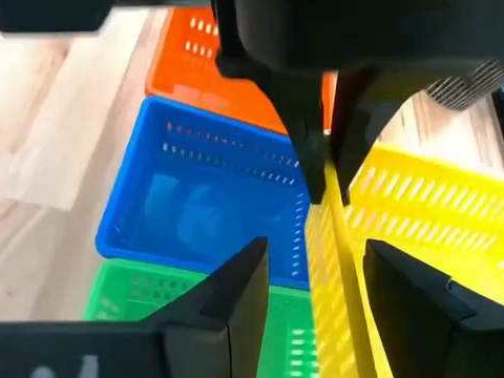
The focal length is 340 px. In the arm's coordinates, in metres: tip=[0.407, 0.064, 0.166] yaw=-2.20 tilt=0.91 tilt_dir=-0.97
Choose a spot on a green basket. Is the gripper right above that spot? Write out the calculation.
Green basket: pixel (135, 287)
Going straight down, the gripper lands at: (322, 250)
Error right in the picture ~ -0.055 m
Error up in the picture ~ 0.007 m, after correcting for the viewing angle (in raw pixels, the point is below the landing spot)
Picture right, in the arm's axes = (cos(yaw), sin(yaw)) = (cos(-2.20), sin(-2.20)) = (-0.589, -0.808)
Picture up, in the arm's axes = (-sin(yaw), cos(yaw)) = (0.808, -0.589)
Move = error right * picture right + error up * picture up = -0.055 * (-0.589, -0.808) + 0.007 * (0.808, -0.589) = (0.038, 0.040) m
Target = tip + move = (0.407, 0.064) + (0.038, 0.040) = (0.445, 0.104) m
Length of the move = sqrt(0.038**2 + 0.040**2) = 0.055 m
Lined up (within 0.02 m)? 0.055 >= 0.02, so no
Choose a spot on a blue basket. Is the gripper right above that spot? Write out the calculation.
Blue basket: pixel (210, 192)
Going straight down, the gripper lands at: (322, 250)
Error right in the picture ~ -0.012 m
Error up in the picture ~ 0.099 m
Picture right, in the arm's axes = (cos(yaw), sin(yaw)) = (cos(-2.20), sin(-2.20)) = (-0.589, -0.808)
Picture up, in the arm's axes = (-sin(yaw), cos(yaw)) = (0.808, -0.589)
Move = error right * picture right + error up * picture up = -0.012 * (-0.589, -0.808) + 0.099 * (0.808, -0.589) = (0.087, -0.049) m
Target = tip + move = (0.407, 0.064) + (0.087, -0.049) = (0.494, 0.015) m
Length of the move = sqrt(0.087**2 + (-0.049)**2) = 0.100 m
Lined up (within 0.02 m)? 0.100 >= 0.02, so no
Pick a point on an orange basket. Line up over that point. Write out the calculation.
Orange basket: pixel (184, 79)
Going straight down, the gripper lands at: (322, 250)
Error right in the picture ~ -0.051 m
Error up in the picture ~ 0.213 m
Picture right, in the arm's axes = (cos(yaw), sin(yaw)) = (cos(-2.20), sin(-2.20)) = (-0.589, -0.808)
Picture up, in the arm's axes = (-sin(yaw), cos(yaw)) = (0.808, -0.589)
Move = error right * picture right + error up * picture up = -0.051 * (-0.589, -0.808) + 0.213 * (0.808, -0.589) = (0.202, -0.084) m
Target = tip + move = (0.407, 0.064) + (0.202, -0.084) = (0.609, -0.020) m
Length of the move = sqrt(0.202**2 + (-0.084)**2) = 0.219 m
Lined up already (within 0.02 m)? 0.219 >= 0.02, so no
